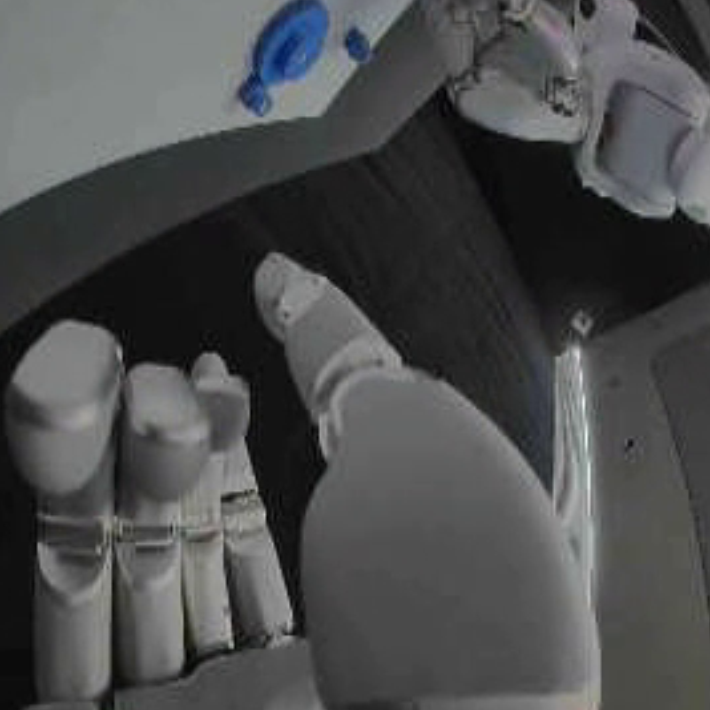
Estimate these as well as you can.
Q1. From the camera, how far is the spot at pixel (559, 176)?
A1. 208.2 centimeters.

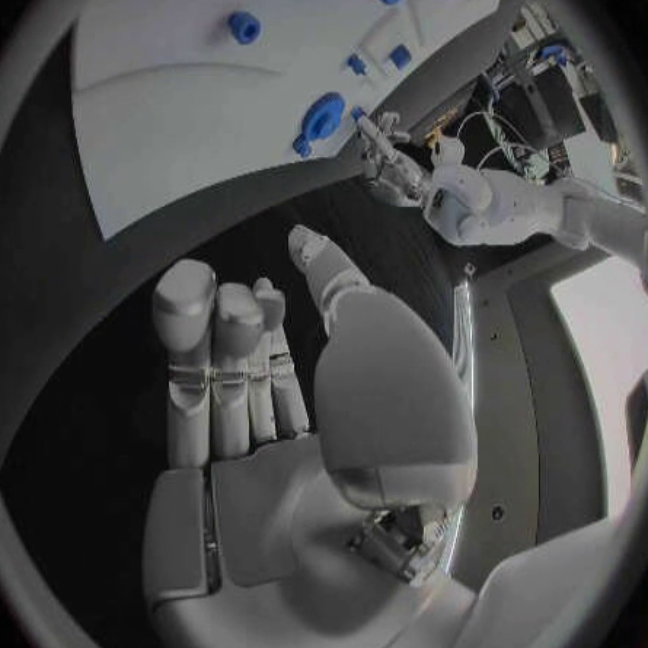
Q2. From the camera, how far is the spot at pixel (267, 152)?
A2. 18.9 centimeters.

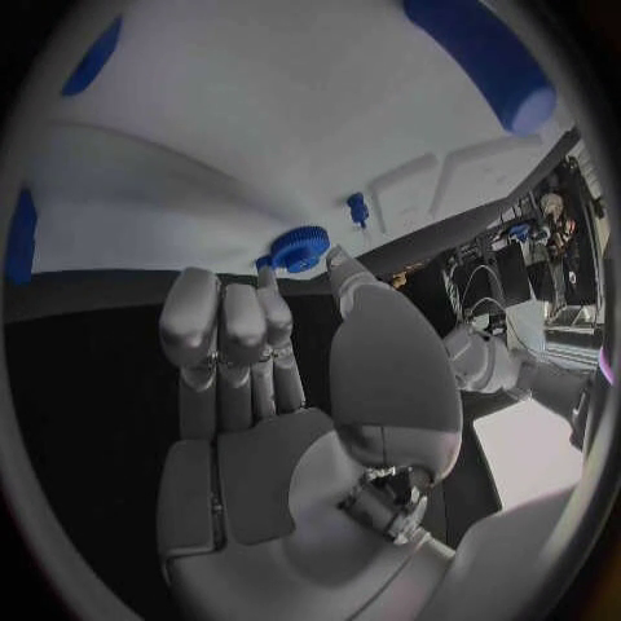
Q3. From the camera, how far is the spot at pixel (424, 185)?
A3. 10.9 centimeters.

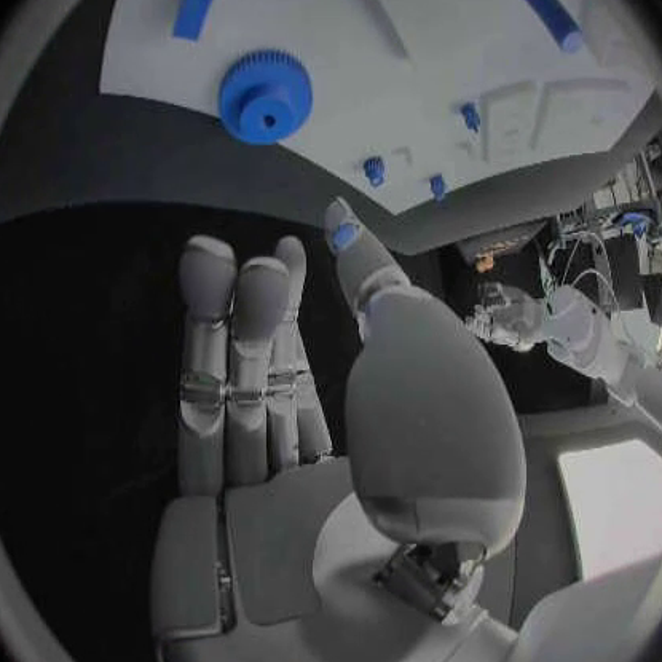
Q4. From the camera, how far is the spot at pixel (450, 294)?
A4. 221.3 centimeters.

